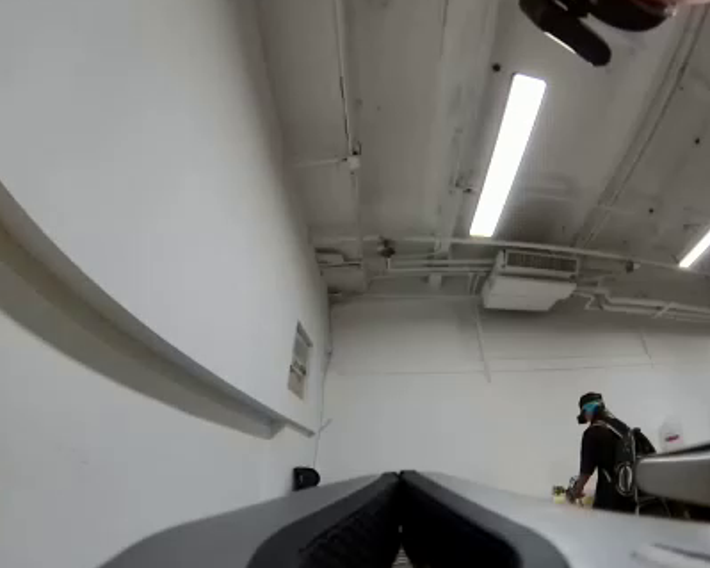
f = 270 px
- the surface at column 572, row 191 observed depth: 212 cm
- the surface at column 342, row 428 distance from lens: 229 cm
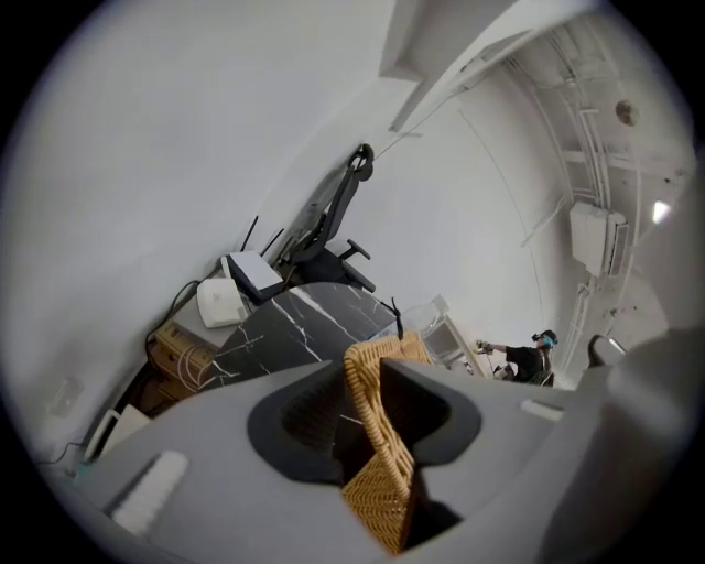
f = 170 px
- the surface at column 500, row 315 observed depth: 189 cm
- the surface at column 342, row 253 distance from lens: 144 cm
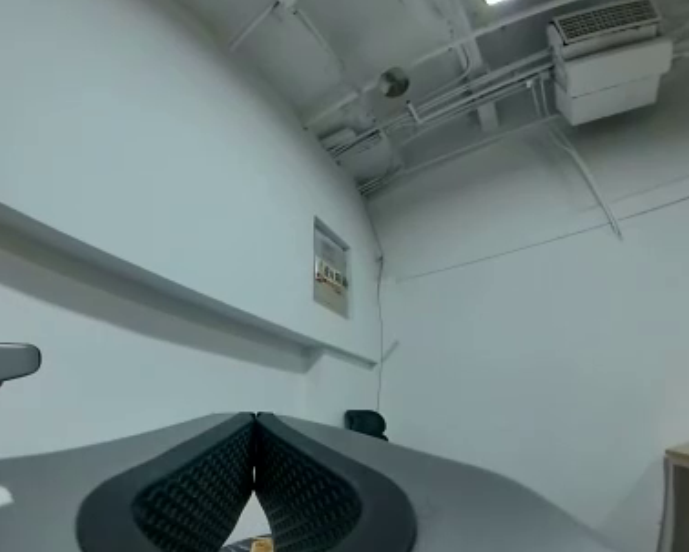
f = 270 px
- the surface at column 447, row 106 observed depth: 186 cm
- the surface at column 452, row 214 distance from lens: 217 cm
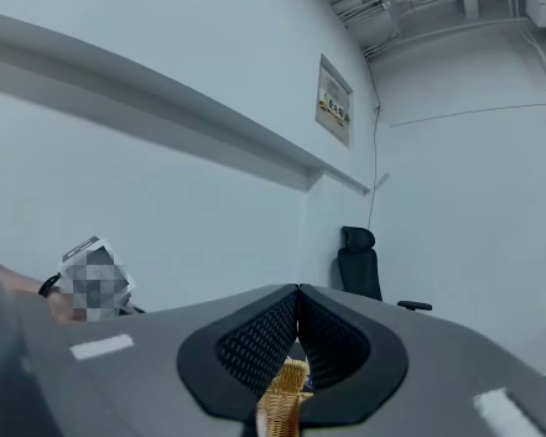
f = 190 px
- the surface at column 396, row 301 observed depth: 121 cm
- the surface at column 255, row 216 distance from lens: 87 cm
